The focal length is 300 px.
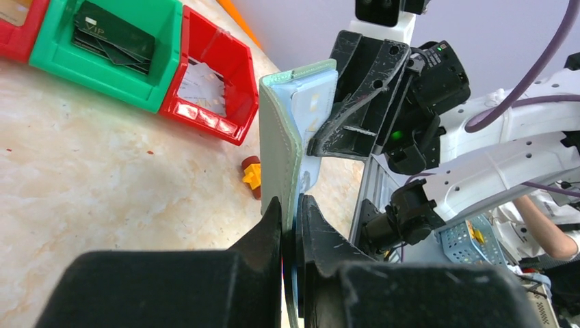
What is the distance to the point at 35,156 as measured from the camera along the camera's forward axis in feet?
0.86

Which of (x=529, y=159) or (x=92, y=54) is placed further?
(x=529, y=159)

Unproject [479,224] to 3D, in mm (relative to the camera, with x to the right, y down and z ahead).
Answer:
(630, 207, 1002)

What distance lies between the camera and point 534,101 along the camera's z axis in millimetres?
345

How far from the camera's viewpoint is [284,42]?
0.76 metres

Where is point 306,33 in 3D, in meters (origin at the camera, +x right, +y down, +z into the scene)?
(0.029, -0.325, 0.734)

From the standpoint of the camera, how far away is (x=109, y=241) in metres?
0.27

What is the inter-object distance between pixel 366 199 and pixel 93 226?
51.8cm

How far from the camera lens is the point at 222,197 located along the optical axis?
1.271ft

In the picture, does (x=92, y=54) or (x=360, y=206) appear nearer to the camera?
(x=92, y=54)

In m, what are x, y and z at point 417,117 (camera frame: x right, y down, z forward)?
(0.145, -0.055, 0.348)

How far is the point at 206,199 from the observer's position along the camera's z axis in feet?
1.21

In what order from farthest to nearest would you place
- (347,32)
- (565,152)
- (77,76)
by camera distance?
(565,152) > (77,76) > (347,32)

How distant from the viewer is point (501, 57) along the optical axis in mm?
637

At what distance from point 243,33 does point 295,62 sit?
15.3 centimetres

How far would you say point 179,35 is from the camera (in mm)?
374

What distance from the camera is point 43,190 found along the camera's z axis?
25.3 centimetres

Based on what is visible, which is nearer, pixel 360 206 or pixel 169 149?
pixel 169 149

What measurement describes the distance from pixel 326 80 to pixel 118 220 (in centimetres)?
23.8

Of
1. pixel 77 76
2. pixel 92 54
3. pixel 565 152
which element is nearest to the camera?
pixel 77 76

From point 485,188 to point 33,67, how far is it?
591 millimetres

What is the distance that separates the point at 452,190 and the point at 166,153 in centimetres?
42.1

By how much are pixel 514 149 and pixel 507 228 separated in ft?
3.72
